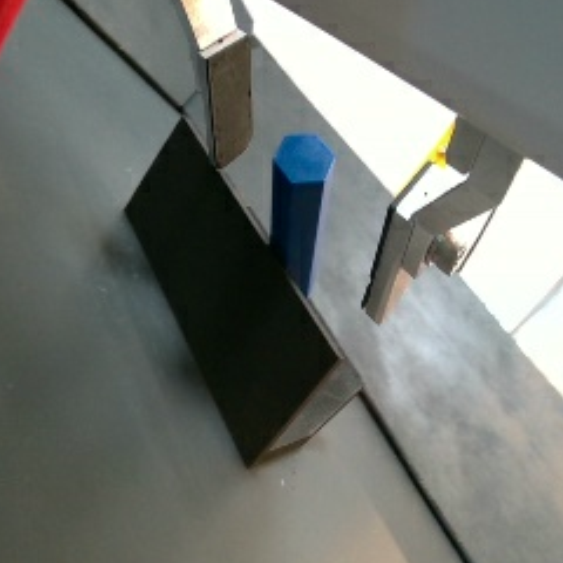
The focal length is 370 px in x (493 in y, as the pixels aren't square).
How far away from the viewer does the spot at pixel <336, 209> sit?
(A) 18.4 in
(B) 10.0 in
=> A
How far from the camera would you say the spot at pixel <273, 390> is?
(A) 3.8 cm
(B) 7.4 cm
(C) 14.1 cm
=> C
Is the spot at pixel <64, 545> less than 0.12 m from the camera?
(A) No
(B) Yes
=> B
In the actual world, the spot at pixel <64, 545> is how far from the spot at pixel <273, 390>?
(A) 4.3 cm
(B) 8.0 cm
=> B
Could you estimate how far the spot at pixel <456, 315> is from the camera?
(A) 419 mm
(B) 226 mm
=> A
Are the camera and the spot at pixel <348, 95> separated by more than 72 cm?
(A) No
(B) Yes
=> B
